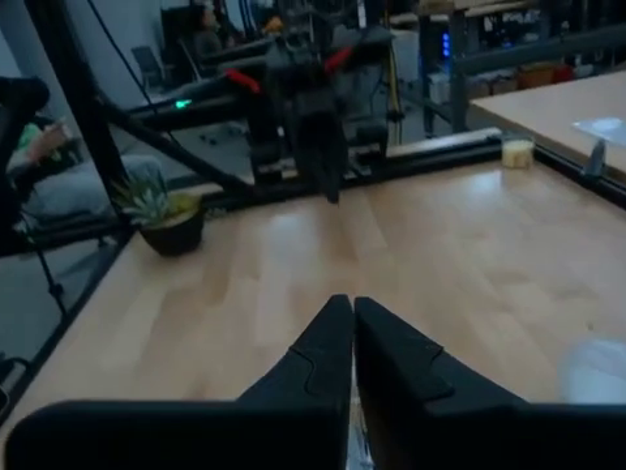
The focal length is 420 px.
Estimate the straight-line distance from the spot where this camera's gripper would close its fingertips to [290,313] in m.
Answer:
0.360

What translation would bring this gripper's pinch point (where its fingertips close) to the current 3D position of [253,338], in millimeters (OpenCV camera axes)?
(-71, 88, 326)

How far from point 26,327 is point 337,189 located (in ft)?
1.434

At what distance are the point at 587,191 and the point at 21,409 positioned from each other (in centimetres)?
71.6

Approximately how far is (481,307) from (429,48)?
9.000ft

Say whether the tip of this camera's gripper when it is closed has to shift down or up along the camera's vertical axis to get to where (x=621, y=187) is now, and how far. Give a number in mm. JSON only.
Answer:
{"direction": "up", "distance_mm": 80}

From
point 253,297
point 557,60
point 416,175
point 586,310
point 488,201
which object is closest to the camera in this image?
point 586,310

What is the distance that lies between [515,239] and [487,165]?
24.1 centimetres

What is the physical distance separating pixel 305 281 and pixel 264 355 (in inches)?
4.78

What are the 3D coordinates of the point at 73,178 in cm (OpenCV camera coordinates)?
(-90.4, -21.4, 157.8)

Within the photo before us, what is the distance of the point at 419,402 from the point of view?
0.058 metres

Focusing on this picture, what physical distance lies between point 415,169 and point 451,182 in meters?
0.076

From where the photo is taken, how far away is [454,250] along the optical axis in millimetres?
509

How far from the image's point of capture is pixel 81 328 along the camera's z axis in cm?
50.5

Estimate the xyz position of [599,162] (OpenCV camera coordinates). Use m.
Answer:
(0.398, -0.101, 0.587)

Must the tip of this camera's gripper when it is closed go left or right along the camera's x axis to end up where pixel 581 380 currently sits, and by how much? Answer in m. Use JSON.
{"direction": "right", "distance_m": 0.195}

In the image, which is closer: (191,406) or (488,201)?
(191,406)

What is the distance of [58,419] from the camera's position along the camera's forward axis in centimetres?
3.4

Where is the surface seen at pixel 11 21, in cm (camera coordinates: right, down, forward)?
(-270.4, -190.8, 372.5)

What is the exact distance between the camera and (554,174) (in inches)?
24.88

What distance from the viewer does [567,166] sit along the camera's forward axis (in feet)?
2.023

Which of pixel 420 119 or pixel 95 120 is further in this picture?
pixel 420 119

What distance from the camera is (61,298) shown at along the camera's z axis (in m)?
0.582

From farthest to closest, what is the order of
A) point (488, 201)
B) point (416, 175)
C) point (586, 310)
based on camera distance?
point (416, 175) → point (488, 201) → point (586, 310)

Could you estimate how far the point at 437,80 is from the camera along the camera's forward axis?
241.4cm

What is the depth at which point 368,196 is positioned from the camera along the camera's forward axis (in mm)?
683

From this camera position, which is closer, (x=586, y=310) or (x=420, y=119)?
(x=586, y=310)
